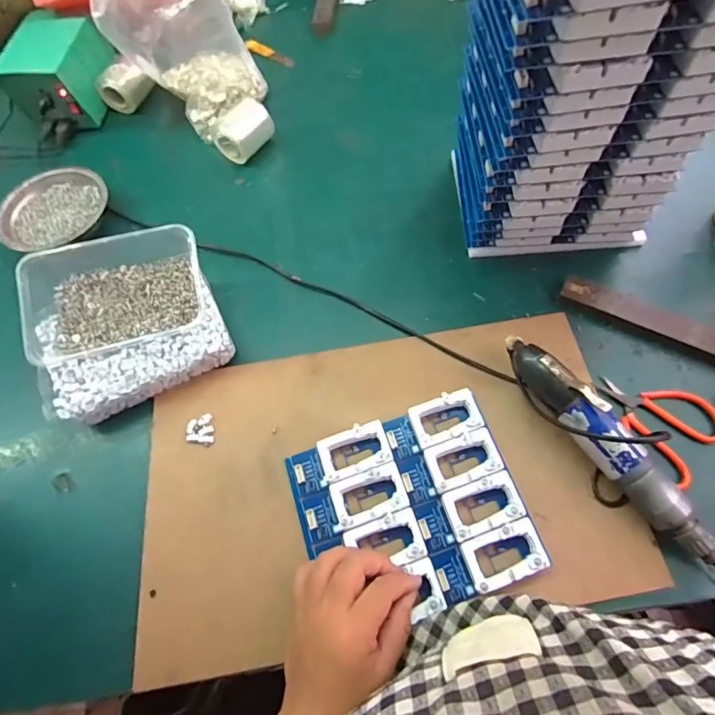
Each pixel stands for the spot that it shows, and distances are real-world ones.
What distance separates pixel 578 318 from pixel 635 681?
12.77 inches

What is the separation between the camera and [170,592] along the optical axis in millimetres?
409

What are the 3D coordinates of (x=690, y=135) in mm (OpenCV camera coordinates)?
(286, -190, 360)

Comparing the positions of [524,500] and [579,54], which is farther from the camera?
[524,500]

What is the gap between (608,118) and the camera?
340mm

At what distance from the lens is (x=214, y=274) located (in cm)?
52.1

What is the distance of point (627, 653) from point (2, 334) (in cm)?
67.2

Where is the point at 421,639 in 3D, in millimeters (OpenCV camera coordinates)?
(49, 208, 349)

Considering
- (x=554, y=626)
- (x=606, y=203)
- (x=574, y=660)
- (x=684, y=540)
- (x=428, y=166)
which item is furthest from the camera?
(x=428, y=166)

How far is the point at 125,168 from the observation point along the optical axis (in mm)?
656

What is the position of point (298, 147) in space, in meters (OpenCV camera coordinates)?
(-0.079, -0.289, 0.614)

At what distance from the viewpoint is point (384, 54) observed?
0.662 m

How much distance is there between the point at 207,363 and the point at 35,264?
0.185 m

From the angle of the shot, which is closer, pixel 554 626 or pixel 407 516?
pixel 554 626

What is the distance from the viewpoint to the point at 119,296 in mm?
481

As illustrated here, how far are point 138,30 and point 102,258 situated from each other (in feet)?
1.133

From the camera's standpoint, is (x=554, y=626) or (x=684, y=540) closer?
(x=554, y=626)

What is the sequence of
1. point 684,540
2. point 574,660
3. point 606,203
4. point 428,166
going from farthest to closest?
point 428,166 → point 606,203 → point 684,540 → point 574,660

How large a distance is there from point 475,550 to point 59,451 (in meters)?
0.407

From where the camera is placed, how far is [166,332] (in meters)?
0.469

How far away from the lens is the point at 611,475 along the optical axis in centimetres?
37.7

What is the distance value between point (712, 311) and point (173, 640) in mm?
597

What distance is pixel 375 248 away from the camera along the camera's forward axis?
540 mm
